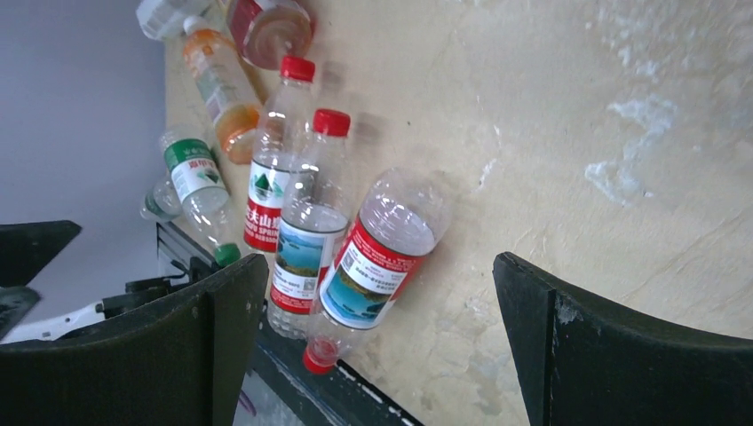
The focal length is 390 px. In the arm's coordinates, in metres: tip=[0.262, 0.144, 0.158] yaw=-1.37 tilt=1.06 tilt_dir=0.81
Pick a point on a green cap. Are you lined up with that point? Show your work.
Green cap: at (225, 252)
Spot straight below the gripper: (539, 226)
Gap right in the image ≈ -0.395 m
Gap up in the image ≈ -0.062 m
Image right, in the arm's axes = (cos(yaw), sin(yaw)) = (cos(-1.37), sin(-1.37)) = (0.199, -0.980)
Image up, in the arm's axes = (-sin(yaw), cos(yaw)) = (0.980, 0.199)
Move = gap right · image right + gap up · image up = -0.395 · (0.199, -0.980) + (-0.062) · (0.980, 0.199) = (-0.139, 0.375) m
New position = tip + move = (0.262, 0.144) + (-0.139, 0.375) = (0.123, 0.519) m
Distance to move = √((-0.139)² + 0.375²) = 0.400 m
Lined up (within 0.02 m)? 0.400 ≥ 0.02, so no
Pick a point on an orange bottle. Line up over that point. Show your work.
Orange bottle: at (210, 55)
Spot straight below the gripper: (539, 226)
Gap right in the image ≈ -0.365 m
Gap up in the image ≈ 0.178 m
Image right, in the arm's axes = (cos(yaw), sin(yaw)) = (cos(-1.37), sin(-1.37)) = (0.199, -0.980)
Image up, in the arm's axes = (-sin(yaw), cos(yaw)) = (0.980, 0.199)
Move = gap right · image right + gap up · image up = -0.365 · (0.199, -0.980) + 0.178 · (0.980, 0.199) = (0.102, 0.393) m
New position = tip + move = (0.262, 0.144) + (0.102, 0.393) = (0.364, 0.537) m
Distance to move = √(0.102² + 0.393²) = 0.406 m
Lined up before the move (within 0.02 m)? 0.406 ≥ 0.02, so no
